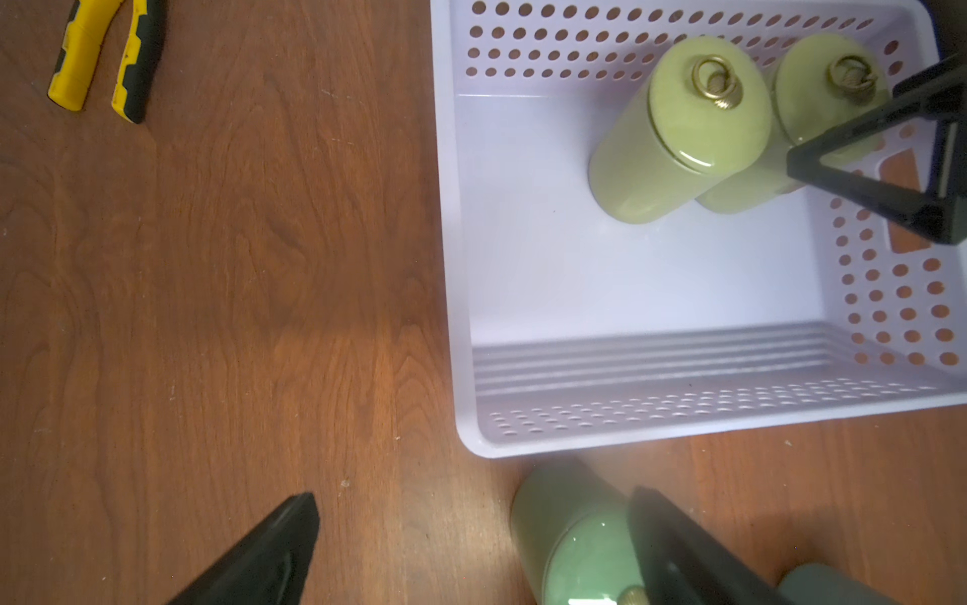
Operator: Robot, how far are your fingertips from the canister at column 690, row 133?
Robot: About 214 millimeters
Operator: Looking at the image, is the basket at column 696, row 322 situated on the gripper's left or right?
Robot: Right
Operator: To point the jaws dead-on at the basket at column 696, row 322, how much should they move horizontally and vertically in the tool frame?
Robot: Right 181 millimeters; down 47 millimeters
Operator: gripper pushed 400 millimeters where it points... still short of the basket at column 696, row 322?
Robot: Nope
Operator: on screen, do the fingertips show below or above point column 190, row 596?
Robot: Above
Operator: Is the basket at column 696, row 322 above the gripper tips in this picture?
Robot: Yep
